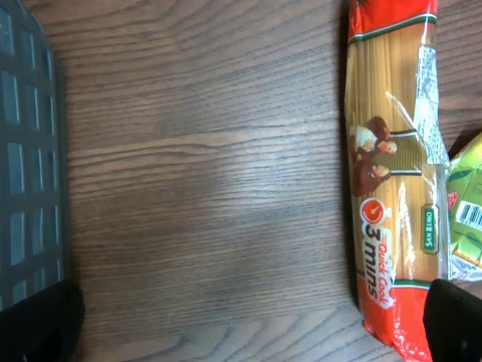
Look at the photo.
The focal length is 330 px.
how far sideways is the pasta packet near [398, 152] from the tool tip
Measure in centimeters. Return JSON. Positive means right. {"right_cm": 10.3}
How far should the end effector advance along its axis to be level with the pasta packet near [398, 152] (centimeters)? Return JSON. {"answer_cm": 13.8}
